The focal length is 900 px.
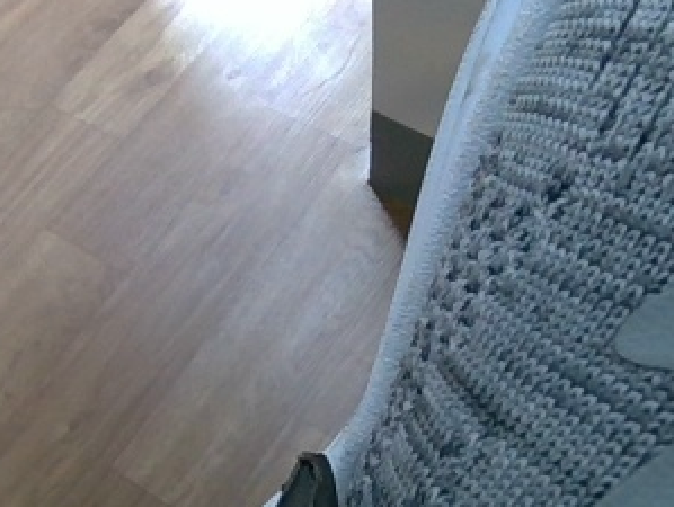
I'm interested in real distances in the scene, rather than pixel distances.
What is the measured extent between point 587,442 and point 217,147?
85.5 cm

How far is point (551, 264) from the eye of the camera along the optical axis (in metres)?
0.075

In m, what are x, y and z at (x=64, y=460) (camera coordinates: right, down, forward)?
(-0.229, 0.174, 0.735)

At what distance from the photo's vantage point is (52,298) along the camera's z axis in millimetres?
818

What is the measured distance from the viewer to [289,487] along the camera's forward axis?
9.0 centimetres

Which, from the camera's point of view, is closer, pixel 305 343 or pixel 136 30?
pixel 305 343

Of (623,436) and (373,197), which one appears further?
(373,197)

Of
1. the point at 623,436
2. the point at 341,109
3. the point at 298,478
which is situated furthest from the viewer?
the point at 341,109

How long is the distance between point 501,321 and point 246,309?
0.736 meters

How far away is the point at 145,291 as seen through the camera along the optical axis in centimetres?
81.7

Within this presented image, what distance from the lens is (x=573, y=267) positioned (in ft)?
0.241

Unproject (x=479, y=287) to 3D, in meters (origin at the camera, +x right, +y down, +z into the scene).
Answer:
(0.012, 0.003, 0.080)

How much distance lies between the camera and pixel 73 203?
2.860ft

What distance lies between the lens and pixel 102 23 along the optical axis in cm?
99.5

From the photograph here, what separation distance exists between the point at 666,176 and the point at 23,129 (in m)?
0.930

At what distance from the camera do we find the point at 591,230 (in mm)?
74

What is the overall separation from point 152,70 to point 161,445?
16.52 inches

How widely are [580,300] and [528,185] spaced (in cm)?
1.3

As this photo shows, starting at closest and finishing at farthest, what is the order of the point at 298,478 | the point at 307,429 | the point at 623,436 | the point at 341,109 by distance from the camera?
the point at 623,436 → the point at 298,478 → the point at 307,429 → the point at 341,109

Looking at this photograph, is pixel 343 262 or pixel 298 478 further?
pixel 343 262

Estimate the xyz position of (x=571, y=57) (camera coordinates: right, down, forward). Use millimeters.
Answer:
(21, -17, 83)

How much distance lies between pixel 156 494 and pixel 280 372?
0.146 meters

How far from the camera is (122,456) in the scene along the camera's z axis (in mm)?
735
